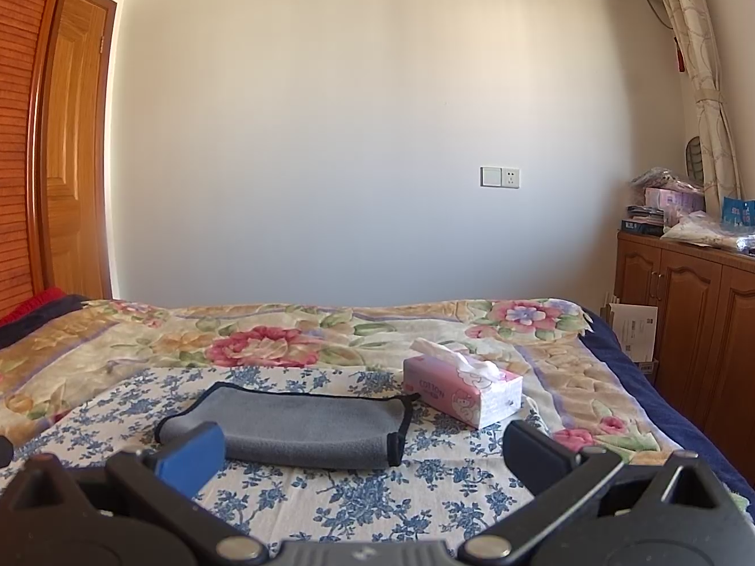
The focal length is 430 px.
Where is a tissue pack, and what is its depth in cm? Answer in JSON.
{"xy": [476, 400], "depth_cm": 50.2}
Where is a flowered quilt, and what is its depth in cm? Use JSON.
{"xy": [15, 392], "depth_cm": 57.9}
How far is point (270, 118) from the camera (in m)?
1.68
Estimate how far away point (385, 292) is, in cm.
184.4
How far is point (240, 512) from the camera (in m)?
0.36
